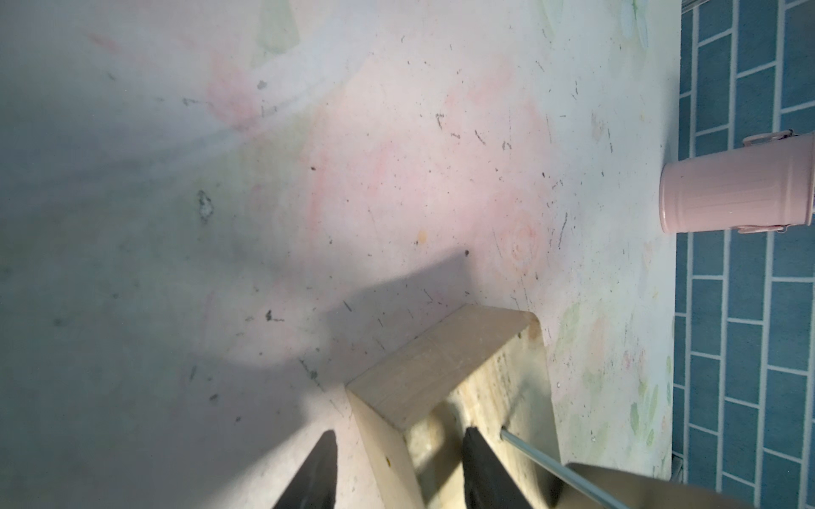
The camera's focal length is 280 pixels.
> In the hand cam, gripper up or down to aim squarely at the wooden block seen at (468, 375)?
Up
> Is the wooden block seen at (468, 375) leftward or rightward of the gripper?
Right
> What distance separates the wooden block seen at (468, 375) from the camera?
Around 3.8 inches
